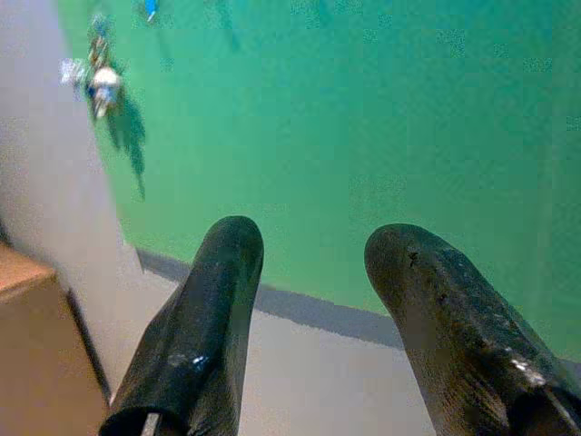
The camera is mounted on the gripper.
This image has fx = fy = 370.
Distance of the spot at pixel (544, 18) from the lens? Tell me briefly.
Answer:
18 centimeters or so.
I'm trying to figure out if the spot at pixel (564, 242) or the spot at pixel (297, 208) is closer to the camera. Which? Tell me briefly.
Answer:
The spot at pixel (564, 242) is nearer.
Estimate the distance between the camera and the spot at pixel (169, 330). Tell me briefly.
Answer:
Its depth is about 6 centimeters.
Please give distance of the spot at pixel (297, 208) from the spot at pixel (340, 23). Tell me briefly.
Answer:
~15 centimeters
